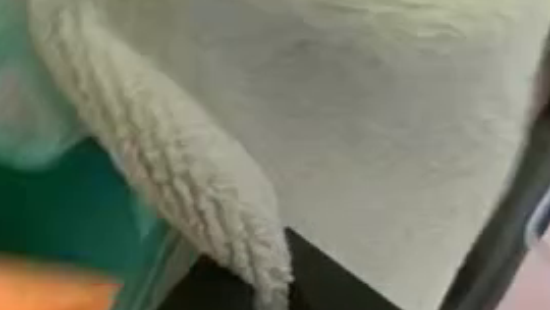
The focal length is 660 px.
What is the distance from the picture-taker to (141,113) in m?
0.10

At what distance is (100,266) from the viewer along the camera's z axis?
0.23 m

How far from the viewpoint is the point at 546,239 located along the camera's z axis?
33.9 cm

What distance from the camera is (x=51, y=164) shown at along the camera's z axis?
218 mm

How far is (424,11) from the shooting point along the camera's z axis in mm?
151

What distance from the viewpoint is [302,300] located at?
0.270 ft

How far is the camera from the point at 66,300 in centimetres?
12.9

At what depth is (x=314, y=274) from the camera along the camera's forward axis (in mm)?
88

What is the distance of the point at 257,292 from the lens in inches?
3.48
